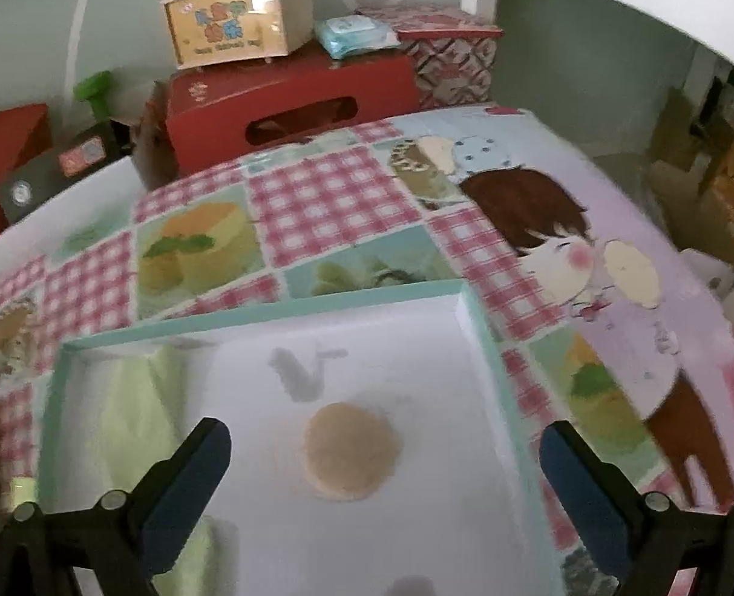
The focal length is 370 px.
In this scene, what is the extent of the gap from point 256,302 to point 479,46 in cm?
54.4

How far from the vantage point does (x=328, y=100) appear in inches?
16.95

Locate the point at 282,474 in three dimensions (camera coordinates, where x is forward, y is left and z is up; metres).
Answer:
(0.182, 0.046, -0.094)

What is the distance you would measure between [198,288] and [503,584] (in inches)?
10.94

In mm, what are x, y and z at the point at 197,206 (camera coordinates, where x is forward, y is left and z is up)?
(316, 159, 86)

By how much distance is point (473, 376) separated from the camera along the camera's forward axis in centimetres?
21.0

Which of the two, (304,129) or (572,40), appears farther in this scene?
(572,40)

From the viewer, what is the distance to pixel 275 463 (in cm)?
18.6

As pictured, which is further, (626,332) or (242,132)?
(242,132)

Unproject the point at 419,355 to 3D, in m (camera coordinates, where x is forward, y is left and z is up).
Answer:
(0.220, -0.031, -0.034)

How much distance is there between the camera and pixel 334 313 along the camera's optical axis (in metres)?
0.226

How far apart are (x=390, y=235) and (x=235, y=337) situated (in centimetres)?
13.6

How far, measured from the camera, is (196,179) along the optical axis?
345 mm

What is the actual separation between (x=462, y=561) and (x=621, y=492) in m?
0.125

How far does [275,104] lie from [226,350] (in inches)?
12.90

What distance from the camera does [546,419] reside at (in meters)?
0.191

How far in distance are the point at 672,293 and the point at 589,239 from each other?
86 millimetres

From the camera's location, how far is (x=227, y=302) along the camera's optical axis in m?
0.252

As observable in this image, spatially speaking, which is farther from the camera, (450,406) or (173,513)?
(450,406)

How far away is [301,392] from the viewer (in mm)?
211

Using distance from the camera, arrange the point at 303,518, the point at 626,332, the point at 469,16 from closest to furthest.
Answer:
the point at 303,518 < the point at 626,332 < the point at 469,16

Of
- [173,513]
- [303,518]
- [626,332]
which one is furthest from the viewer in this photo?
[626,332]

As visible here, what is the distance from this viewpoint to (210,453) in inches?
3.63
